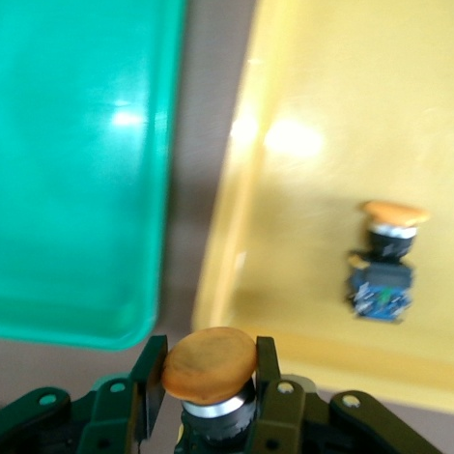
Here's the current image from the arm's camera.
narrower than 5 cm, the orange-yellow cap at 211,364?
Yep.
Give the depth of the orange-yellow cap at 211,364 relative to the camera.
The orange-yellow cap at 211,364 sits 13.7 cm from the camera.
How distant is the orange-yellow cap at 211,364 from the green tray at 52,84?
As the crow flies, the green tray at 52,84 to the orange-yellow cap at 211,364 is 21.9 cm.
